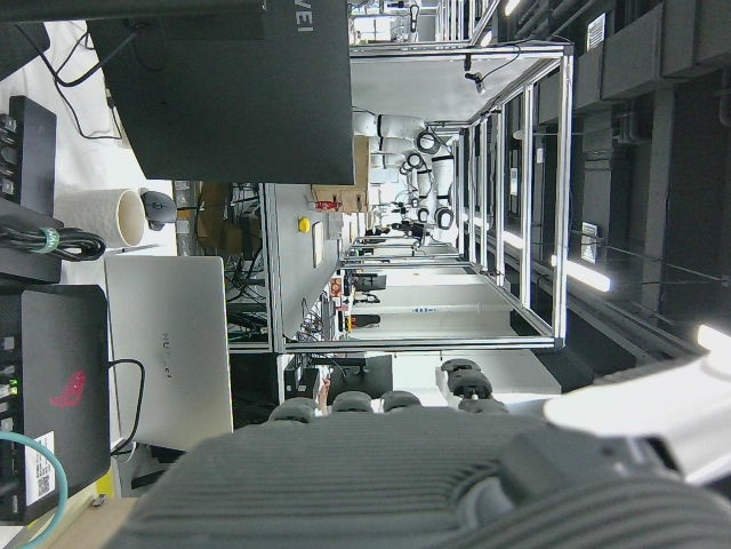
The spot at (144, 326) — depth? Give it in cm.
84 cm.

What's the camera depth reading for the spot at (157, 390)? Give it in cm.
87 cm.

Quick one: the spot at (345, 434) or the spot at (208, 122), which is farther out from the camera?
The spot at (208, 122).

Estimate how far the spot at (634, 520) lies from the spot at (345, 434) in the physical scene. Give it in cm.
5 cm.

